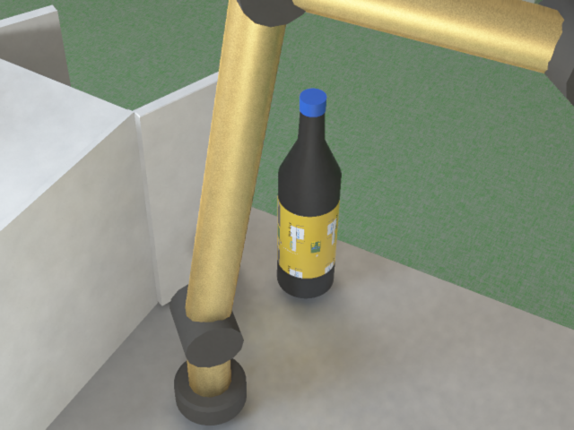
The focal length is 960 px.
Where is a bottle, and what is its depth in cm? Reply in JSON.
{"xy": [308, 205], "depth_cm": 112.5}
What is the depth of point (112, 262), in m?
1.09
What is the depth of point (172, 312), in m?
1.04
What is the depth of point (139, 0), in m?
3.09
